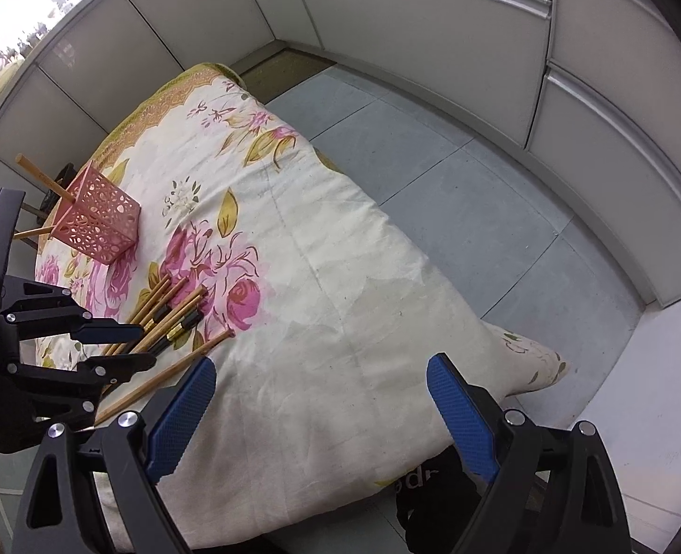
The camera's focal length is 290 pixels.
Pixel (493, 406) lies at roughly 78 mm from the camera.
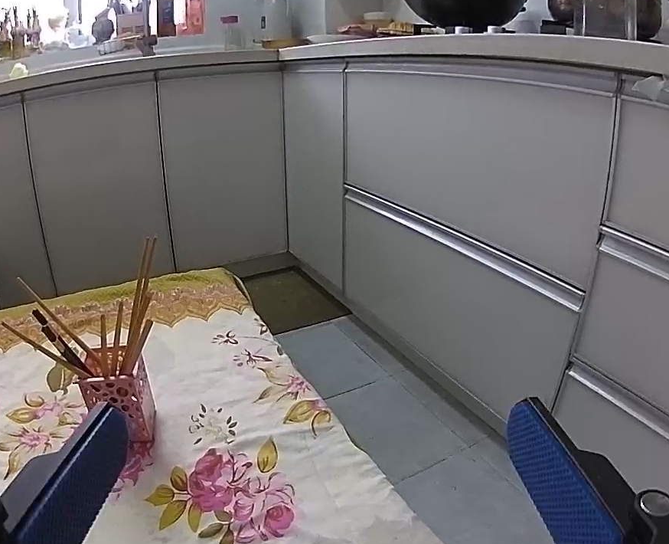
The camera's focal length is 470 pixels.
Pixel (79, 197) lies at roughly 1242 mm from the camera.
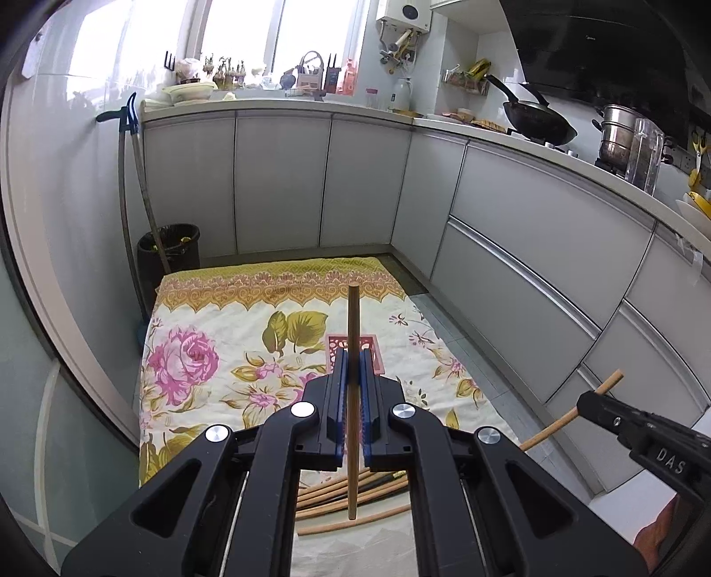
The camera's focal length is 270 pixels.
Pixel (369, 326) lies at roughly 575 mm from the camera.
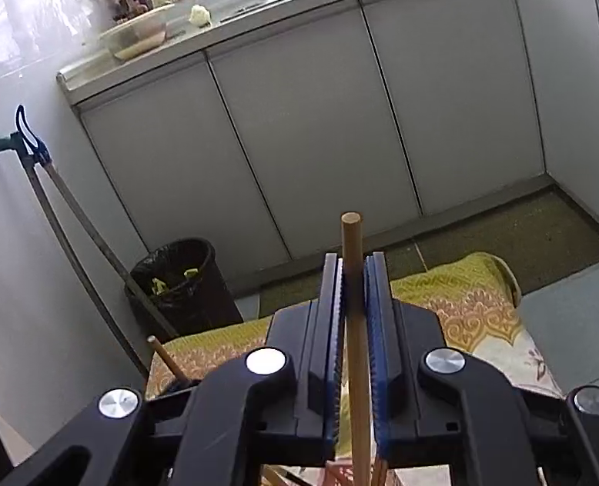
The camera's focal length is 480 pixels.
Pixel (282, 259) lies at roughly 1418 mm from the camera.
